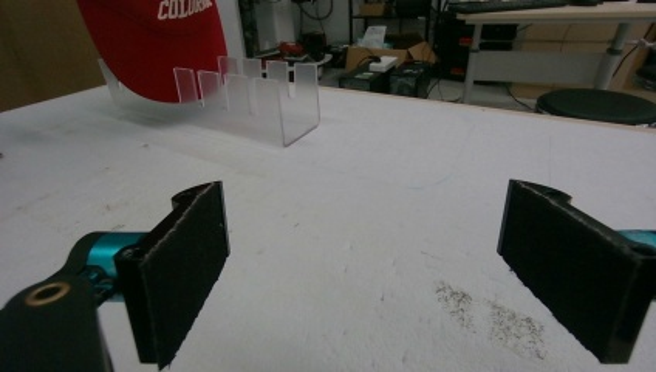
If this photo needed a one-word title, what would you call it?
Workspace
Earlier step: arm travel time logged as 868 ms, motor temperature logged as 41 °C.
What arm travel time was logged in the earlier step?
868 ms
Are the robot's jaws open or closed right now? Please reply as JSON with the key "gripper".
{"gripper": "open"}
Is the camera closer to the cap at (x=155, y=47) than to the spot at (x=266, y=87)?
Nope
which is deeper the rack at (x=263, y=99) or the spot at (x=243, y=265)
Reply in plain English.
The rack at (x=263, y=99), I'd say.
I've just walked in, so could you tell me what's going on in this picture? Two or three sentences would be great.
Two black gripper fingers with teal parts reach over a scuffed white tabletop. A red cap with white lettering rests on a clear plastic rack at the upper left. Behind the table are a round dark stool, another table, and some boxes and equipment.
